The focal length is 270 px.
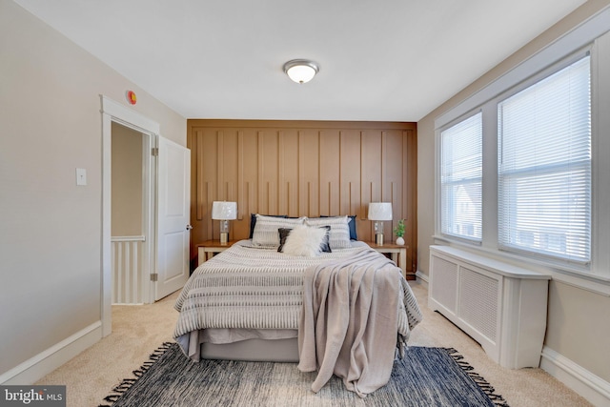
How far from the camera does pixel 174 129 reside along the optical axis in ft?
12.2

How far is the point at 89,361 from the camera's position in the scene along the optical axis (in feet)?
6.53

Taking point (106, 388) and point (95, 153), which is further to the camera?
point (95, 153)

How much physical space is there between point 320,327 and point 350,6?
2.08 meters

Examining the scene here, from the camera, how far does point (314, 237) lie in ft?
9.33

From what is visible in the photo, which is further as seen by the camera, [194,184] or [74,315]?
[194,184]

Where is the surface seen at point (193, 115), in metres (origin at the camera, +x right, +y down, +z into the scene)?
(-1.62, -1.28, 3.91)

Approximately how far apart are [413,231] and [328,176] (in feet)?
5.06

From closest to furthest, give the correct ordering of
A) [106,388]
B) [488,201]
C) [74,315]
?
[106,388] < [74,315] < [488,201]

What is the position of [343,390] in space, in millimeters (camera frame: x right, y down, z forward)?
(241, 1169, 1680)

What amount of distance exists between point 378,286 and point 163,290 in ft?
8.85

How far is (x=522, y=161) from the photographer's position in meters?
2.17

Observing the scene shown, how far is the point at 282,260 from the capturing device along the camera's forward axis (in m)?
2.37

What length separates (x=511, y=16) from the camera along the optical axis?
1783 mm

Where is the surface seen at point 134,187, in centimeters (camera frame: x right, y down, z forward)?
(-204, -19, 322)

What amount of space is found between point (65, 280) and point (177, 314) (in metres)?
1.13

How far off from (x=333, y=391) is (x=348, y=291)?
23.9 inches

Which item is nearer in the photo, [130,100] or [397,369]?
[397,369]

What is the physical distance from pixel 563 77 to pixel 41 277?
382 cm

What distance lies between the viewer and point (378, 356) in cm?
176

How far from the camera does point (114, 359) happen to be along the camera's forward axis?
79.5 inches

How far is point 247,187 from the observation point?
406cm

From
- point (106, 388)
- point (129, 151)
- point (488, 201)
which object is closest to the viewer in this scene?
point (106, 388)
